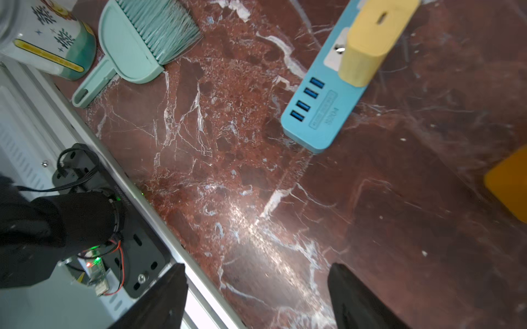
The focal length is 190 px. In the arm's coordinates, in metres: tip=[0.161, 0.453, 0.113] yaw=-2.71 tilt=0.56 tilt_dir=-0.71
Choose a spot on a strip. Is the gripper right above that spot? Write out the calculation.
Strip: at (314, 114)
Where the gripper would land: (283, 221)
Error right in the image ≈ 0.030 m
Error up in the image ≈ 0.095 m
Image right, in the arm's axes = (cos(yaw), sin(yaw)) = (cos(-2.71), sin(-2.71)) = (-0.908, -0.418)
Image up, in the arm's axes = (-sin(yaw), cos(yaw)) = (0.418, -0.908)
Move = error right × image right + error up × image up = 0.030 × (-0.908, -0.418) + 0.095 × (0.418, -0.908) = (0.012, -0.099) m
Target = tip + move = (0.161, 0.453) + (0.012, -0.099) = (0.173, 0.354) m
Length of the move = √(0.012² + (-0.099)²) = 0.100 m
Lined up (within 0.02 m)? 0.100 ≥ 0.02, so no
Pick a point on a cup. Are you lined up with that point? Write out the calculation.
Cup: at (48, 39)
Where the gripper would land: (283, 221)
Error right in the image ≈ -0.265 m
Error up in the image ≈ 0.189 m
Image right, in the arm's axes = (cos(yaw), sin(yaw)) = (cos(-2.71), sin(-2.71)) = (-0.908, -0.418)
Image up, in the arm's axes = (-sin(yaw), cos(yaw)) = (0.418, -0.908)
Move = error right × image right + error up × image up = -0.265 × (-0.908, -0.418) + 0.189 × (0.418, -0.908) = (0.320, -0.061) m
Target = tip + move = (0.161, 0.453) + (0.320, -0.061) = (0.481, 0.392) m
Length of the move = √(0.320² + (-0.061)²) = 0.326 m
Lined up (within 0.02 m)? 0.326 ≥ 0.02, so no
